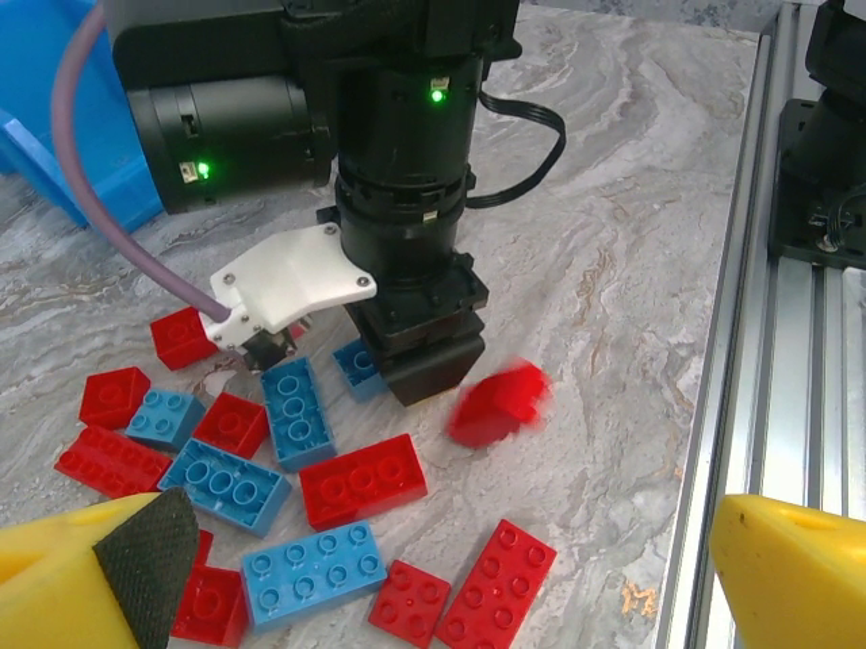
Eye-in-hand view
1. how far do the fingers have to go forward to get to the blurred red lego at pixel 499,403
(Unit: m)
0.154 m
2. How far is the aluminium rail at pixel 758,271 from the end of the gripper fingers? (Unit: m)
0.378 m
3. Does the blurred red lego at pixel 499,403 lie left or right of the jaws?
right
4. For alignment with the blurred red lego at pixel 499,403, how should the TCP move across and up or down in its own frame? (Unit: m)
right 0.027 m / down 0.078 m
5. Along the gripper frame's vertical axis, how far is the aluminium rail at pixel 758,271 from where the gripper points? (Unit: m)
down 0.058 m
